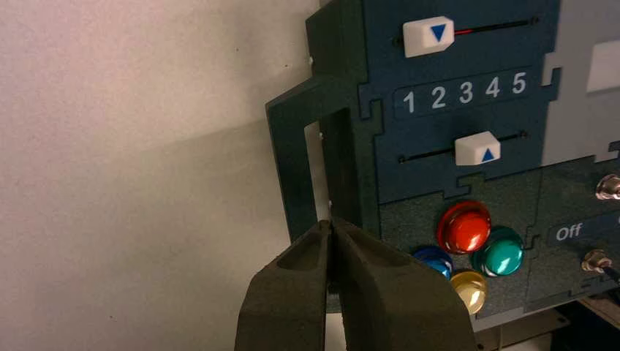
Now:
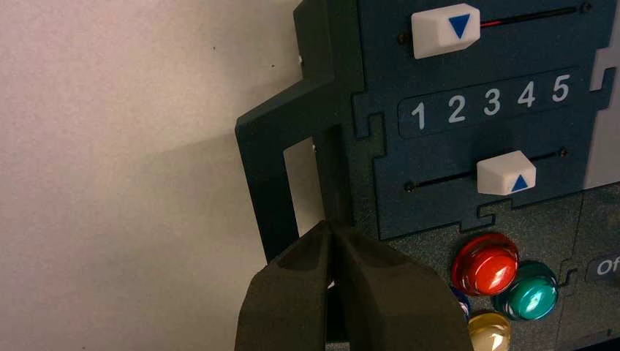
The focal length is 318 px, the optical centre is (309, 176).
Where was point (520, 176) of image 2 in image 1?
[488, 149]
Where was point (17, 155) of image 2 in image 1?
[66, 139]
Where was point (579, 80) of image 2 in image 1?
[533, 76]
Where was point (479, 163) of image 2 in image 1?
[456, 140]
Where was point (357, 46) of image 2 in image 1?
[362, 47]
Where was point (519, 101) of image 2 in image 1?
[487, 92]
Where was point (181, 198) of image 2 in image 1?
[204, 180]
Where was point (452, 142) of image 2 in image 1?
[436, 124]
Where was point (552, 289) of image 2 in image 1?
[519, 251]
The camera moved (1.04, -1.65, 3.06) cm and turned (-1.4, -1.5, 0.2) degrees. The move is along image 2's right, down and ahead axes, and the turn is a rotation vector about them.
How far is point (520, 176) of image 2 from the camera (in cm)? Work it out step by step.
In image 1: (488, 149)
Lens distortion: small
With the camera's turn undone = (488, 149) rotated by (1.4, 1.5, -0.2) degrees = (499, 140)
Parallax in y = 140 - 176 = -36 px
Pixels from centre = 140 - 176 = -36 px
Depth = (focal length · move down - pixels from centre · move ahead) / parallax = (318 · (-1.65) - (-36) · 3.06) / (-36) = (-524.7 - (-110.16)) / (-36) = -414.54 / (-36) = 11.5 cm
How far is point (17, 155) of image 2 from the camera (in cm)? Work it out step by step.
In image 1: (66, 139)
Lens distortion: small
With the camera's turn undone = (66, 139) rotated by (1.4, 1.5, -0.2) degrees = (78, 133)
Parallax in x = 78 - 17 = 61 px
Pixels from centre = 78 - 309 = -231 px
Depth = (focal length · move right - pixels from centre · move ahead) / parallax = (318 · 1.04 - (-231) · 3.06) / 61 = (330.72 - (-706.86)) / 61 = 1037.58 / 61 = 17.0 cm
